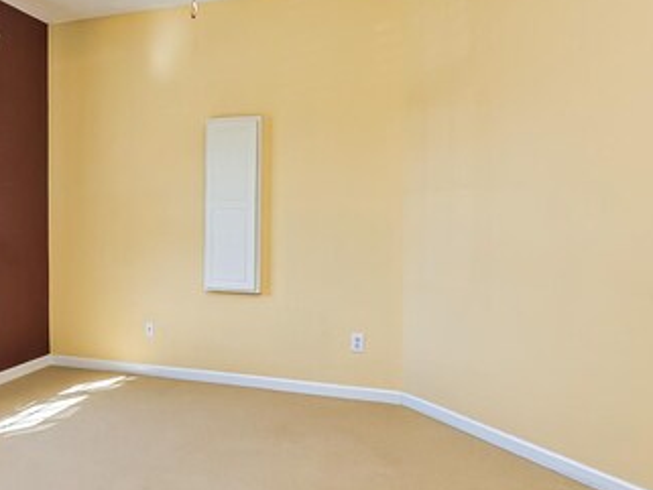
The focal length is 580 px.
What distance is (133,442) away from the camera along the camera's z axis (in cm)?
289

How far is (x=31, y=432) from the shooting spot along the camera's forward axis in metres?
2.88

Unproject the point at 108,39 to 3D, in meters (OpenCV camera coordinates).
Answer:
(-1.62, -1.53, 3.98)

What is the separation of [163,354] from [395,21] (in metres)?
2.73

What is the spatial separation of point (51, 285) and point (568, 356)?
344 centimetres

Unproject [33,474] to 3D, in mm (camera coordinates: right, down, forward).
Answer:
(-1312, 1033, 2436)

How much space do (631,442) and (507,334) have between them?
26.6 inches

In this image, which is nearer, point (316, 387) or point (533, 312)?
point (533, 312)

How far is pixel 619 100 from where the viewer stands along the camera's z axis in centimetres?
267

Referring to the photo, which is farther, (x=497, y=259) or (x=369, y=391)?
(x=369, y=391)

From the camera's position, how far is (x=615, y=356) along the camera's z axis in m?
2.76

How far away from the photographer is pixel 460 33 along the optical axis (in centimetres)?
334

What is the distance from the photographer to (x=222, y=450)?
289 cm

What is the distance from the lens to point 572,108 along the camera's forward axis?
9.32ft

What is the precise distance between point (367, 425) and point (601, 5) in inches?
92.4

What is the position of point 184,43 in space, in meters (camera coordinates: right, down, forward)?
(-1.01, -1.43, 3.89)

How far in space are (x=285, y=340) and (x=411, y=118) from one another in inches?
64.2

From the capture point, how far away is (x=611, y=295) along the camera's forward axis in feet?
9.06

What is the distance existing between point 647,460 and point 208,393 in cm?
231

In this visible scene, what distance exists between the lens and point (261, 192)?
3832mm

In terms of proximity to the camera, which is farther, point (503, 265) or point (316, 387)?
point (316, 387)
